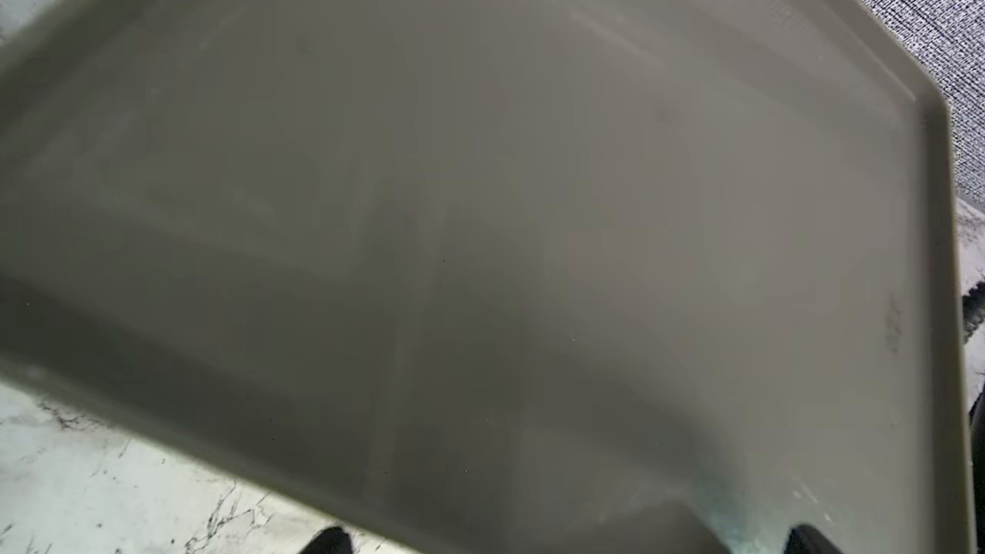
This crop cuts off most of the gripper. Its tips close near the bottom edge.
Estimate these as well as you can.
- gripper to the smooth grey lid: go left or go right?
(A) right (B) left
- B
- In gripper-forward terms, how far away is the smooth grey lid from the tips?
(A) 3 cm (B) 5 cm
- A
